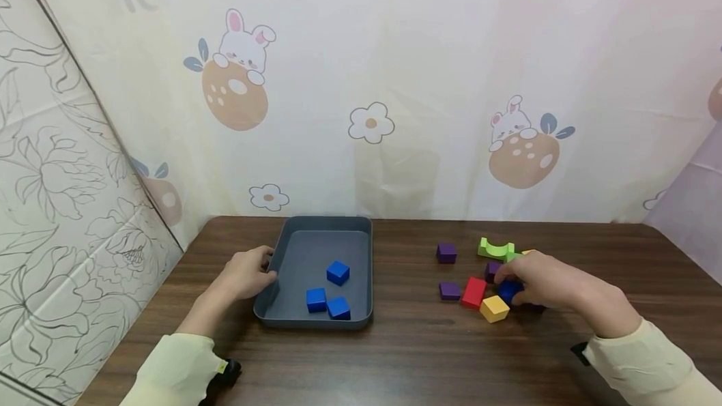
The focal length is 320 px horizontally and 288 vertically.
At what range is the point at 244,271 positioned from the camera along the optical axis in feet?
1.552

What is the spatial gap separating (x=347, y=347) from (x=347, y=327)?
0.116 feet

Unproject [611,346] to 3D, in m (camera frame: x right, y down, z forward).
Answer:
(0.275, 0.176, 0.351)

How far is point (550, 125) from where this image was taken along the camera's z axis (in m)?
0.576

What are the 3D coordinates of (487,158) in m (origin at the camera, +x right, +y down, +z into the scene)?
(0.251, -0.098, 0.637)

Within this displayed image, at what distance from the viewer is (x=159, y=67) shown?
20.86 inches

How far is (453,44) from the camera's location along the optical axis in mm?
513

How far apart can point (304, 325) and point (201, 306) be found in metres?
0.163

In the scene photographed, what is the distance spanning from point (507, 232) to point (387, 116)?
0.364 metres

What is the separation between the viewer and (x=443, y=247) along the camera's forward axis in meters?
0.617

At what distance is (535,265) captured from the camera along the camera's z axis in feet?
1.434

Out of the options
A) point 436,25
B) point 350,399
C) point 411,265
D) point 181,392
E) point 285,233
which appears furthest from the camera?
point 285,233

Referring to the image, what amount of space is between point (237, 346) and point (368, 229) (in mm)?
337

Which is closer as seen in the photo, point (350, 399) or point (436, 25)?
point (350, 399)

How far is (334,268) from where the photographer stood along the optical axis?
1.856ft

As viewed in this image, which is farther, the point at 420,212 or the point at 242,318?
the point at 420,212

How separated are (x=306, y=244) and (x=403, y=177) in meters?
0.253

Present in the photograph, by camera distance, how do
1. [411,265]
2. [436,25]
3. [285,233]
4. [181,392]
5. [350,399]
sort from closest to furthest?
[181,392]
[350,399]
[436,25]
[411,265]
[285,233]

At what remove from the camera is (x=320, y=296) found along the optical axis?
0.522 meters

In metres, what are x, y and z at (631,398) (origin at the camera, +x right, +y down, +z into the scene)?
(0.297, 0.238, 0.350)

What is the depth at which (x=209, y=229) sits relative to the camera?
72.1 centimetres

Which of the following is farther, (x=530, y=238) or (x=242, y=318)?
(x=530, y=238)

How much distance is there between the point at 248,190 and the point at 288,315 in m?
0.319
